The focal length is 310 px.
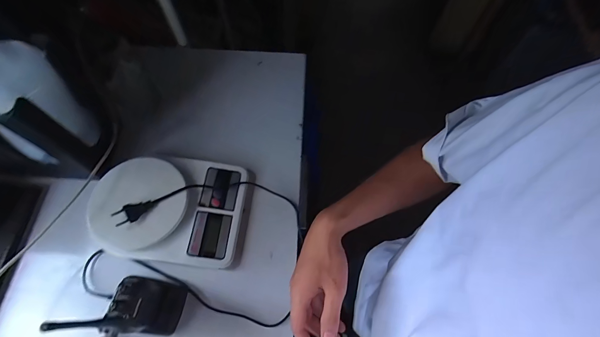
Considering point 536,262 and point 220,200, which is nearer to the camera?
point 536,262

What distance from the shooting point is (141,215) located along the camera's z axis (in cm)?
45.2

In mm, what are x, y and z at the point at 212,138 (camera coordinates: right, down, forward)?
(-170, -58, 605)

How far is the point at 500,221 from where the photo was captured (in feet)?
0.801

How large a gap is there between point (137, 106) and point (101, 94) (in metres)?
0.058

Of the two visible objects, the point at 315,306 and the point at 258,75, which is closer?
the point at 315,306

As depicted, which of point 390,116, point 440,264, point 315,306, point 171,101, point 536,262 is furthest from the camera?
point 390,116

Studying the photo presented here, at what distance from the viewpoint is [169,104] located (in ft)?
1.959

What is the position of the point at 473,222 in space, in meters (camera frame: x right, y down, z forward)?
(0.153, 0.048, 0.274)

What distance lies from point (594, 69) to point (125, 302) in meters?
0.462

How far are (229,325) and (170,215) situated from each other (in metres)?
0.181

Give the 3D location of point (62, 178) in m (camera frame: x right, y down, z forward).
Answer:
(-0.391, 0.017, 0.509)

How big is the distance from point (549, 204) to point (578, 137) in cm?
4.8

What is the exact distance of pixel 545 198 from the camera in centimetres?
21.4

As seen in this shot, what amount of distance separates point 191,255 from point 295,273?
171 mm

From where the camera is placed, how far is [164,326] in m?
0.403

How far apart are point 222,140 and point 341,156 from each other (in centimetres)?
57.0

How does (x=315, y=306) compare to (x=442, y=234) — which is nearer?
(x=442, y=234)

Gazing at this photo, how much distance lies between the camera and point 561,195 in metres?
0.205

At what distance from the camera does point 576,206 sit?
194 millimetres

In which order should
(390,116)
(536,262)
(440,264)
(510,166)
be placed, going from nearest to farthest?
(536,262), (510,166), (440,264), (390,116)

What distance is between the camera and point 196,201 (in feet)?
1.578

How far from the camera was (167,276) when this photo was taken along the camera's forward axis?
0.459 meters
